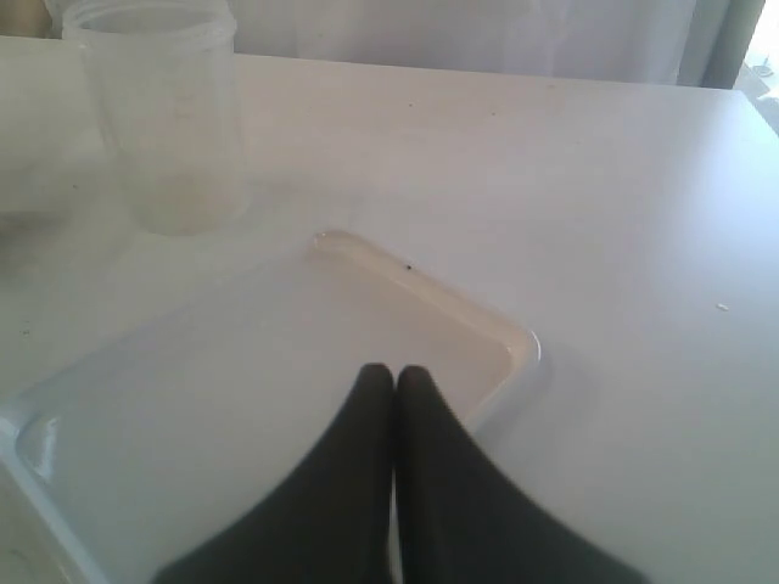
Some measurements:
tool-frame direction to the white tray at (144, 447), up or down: Down
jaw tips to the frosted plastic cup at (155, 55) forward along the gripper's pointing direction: 26 cm
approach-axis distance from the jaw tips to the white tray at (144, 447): 14 cm
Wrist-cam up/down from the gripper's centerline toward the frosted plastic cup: Up
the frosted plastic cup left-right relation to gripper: Left
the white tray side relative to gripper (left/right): Left
